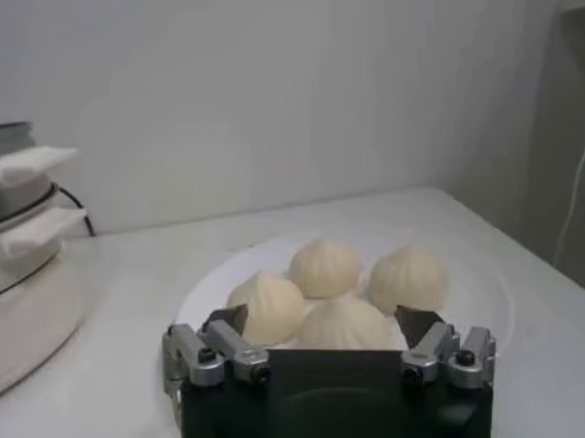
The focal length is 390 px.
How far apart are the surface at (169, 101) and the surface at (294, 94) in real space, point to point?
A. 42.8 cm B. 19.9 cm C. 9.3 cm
B
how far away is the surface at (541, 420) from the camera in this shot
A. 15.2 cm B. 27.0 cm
B
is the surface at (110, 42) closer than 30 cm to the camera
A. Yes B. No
B
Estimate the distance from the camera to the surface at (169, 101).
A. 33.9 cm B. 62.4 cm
B
